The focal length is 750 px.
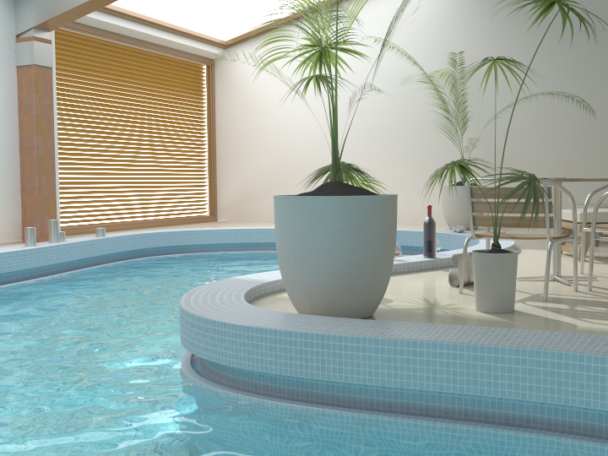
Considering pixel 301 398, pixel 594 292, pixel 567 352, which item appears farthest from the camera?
pixel 594 292

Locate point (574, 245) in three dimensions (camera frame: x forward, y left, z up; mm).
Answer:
(4748, -1720, -110)

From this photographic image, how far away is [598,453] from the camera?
8.70 feet

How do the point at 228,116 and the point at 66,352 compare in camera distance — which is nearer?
the point at 66,352

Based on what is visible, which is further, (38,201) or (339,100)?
(339,100)

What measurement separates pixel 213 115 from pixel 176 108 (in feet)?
2.66

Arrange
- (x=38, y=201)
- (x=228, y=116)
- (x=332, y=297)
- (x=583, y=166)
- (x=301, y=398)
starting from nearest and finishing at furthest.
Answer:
(x=301, y=398) → (x=332, y=297) → (x=38, y=201) → (x=583, y=166) → (x=228, y=116)

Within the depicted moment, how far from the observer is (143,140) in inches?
487

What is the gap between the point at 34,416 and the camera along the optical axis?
3.16 metres

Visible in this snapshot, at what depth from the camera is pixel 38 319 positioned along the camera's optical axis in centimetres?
545

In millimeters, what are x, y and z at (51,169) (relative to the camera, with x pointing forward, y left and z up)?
(9451, 3184, 739)

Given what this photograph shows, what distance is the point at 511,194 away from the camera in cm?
370

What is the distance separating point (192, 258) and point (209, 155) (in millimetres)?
4460

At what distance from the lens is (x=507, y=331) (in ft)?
10.3

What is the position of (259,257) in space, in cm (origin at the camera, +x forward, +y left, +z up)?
(977, 58, -39)

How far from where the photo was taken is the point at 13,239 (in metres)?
9.31

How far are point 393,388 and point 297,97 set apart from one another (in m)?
10.4

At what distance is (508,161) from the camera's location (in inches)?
460

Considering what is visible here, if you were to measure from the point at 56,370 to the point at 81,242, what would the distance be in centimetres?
482

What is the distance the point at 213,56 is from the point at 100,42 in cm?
269

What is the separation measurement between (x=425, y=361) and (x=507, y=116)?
30.6 ft

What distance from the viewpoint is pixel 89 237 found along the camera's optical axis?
9068 mm

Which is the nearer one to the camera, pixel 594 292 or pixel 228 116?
pixel 594 292
